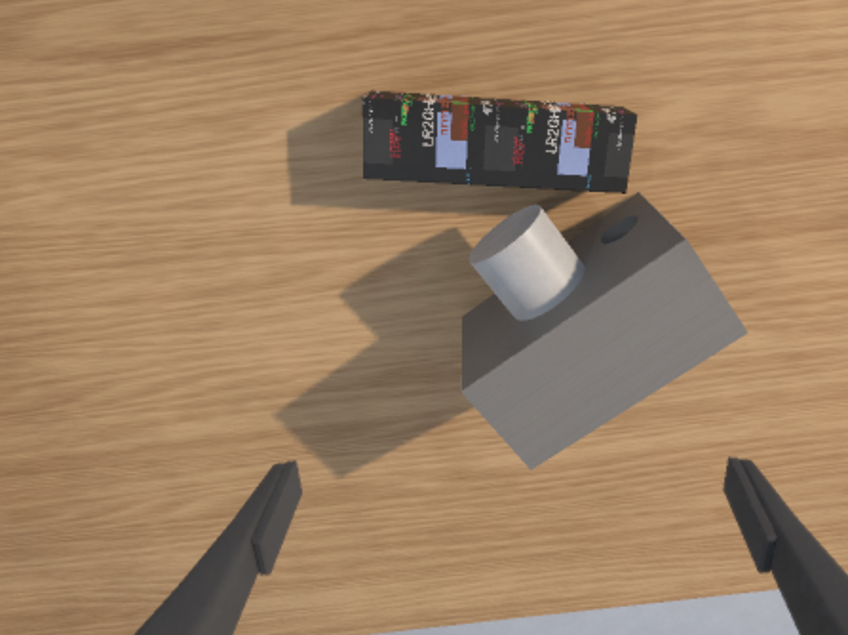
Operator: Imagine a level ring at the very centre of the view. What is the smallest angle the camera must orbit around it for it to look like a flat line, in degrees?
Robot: Around 66°
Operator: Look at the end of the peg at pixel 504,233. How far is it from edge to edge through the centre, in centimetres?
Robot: Around 4.7 centimeters
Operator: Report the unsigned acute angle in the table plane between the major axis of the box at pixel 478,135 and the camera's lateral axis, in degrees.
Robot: Around 1°
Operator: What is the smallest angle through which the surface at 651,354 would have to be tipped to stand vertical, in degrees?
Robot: Around 90°
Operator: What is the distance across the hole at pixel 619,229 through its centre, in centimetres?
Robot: Around 2.4 centimeters
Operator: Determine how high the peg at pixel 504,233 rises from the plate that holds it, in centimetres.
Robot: Around 4.1 centimeters
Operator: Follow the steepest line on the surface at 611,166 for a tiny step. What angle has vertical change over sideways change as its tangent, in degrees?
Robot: Around 0°
